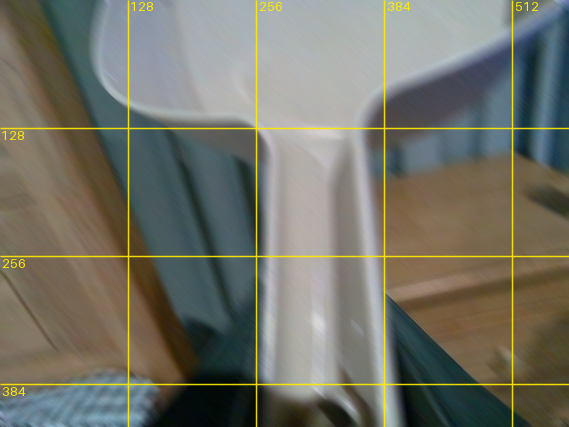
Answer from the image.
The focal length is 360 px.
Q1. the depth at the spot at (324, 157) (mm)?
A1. 114 millimeters

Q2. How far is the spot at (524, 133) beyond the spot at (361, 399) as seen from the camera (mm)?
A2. 750 millimeters

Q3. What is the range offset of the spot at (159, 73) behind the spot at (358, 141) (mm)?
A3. 108 millimeters

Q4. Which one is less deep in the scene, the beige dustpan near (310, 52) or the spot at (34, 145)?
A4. the beige dustpan near (310, 52)

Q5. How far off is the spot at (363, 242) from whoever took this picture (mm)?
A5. 81 millimeters

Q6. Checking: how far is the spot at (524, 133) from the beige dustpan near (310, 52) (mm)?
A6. 847 millimeters

